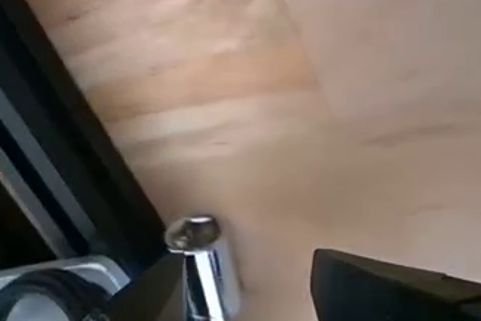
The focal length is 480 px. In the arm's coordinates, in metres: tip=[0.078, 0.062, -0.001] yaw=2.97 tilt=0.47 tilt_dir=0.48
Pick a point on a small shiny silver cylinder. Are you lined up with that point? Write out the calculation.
Small shiny silver cylinder: pixel (205, 271)
Spot straight below the gripper: (272, 237)
Offset right in the image: about -0.012 m
Offset up in the image: about -0.005 m
Image right, in the arm's axes = (cos(yaw), sin(yaw)) = (cos(2.97), sin(2.97)) = (-0.985, 0.171)
Image up, in the arm's axes = (-sin(yaw), cos(yaw)) = (-0.171, -0.985)
Move = offset right * image right + offset up * image up = -0.012 * (-0.985, 0.171) + (-0.005) * (-0.171, -0.985) = (0.013, 0.003) m
New position = tip + move = (0.078, 0.062) + (0.013, 0.003) = (0.091, 0.065) m
Distance to move = sqrt(0.013^2 + 0.003^2) = 0.013 m
Lined up (within 0.02 m)? 0.013 < 0.02, so yes
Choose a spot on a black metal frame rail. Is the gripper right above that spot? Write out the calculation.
Black metal frame rail: pixel (30, 146)
Spot straight below the gripper: (272, 237)
Offset right in the image: about -0.056 m
Offset up in the image: about 0.024 m
Image right, in the arm's axes = (cos(yaw), sin(yaw)) = (cos(2.97), sin(2.97)) = (-0.985, 0.171)
Image up, in the arm's axes = (-sin(yaw), cos(yaw)) = (-0.171, -0.985)
Move = offset right * image right + offset up * image up = -0.056 * (-0.985, 0.171) + 0.024 * (-0.171, -0.985) = (0.051, -0.033) m
New position = tip + move = (0.078, 0.062) + (0.051, -0.033) = (0.129, 0.029) m
Distance to move = sqrt(0.051^2 + (-0.033)^2) = 0.061 m
Lined up (within 0.02 m)? 0.061 >= 0.02, so no
